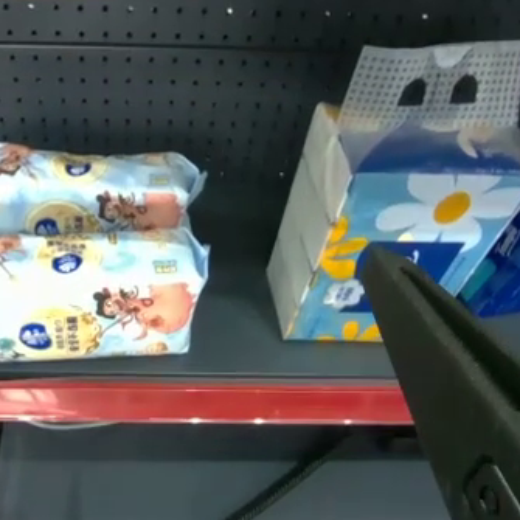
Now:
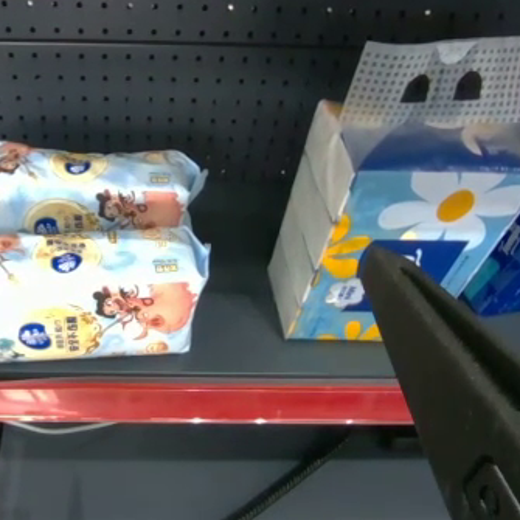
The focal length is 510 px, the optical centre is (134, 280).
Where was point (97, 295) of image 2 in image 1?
[97, 296]
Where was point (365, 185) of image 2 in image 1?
[362, 187]
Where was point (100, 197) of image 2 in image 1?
[100, 199]
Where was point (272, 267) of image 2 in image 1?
[270, 269]
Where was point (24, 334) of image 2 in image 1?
[24, 334]
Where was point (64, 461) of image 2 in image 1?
[63, 462]
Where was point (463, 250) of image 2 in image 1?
[459, 252]
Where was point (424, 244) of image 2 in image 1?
[421, 246]
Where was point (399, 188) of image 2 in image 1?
[396, 190]
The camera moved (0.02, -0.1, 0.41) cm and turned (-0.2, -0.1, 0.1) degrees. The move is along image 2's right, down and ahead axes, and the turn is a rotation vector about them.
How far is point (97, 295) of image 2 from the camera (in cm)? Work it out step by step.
Match in image 1: (97, 296)
Lens distortion: small
Without the rotation = (97, 296) rotated by (0.2, 0.1, -0.1) degrees = (98, 294)
Disparity in x = 98 - 97 = 1 px, too small to triangulate
Depth ≈ 40.0 cm
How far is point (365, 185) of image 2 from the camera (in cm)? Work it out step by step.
Match in image 1: (362, 187)
Lens distortion: small
Without the rotation = (362, 187) rotated by (0.2, 0.1, -0.1) degrees = (363, 185)
Disparity in x = 363 - 365 = -2 px, too small to triangulate
Depth ≈ 35.2 cm
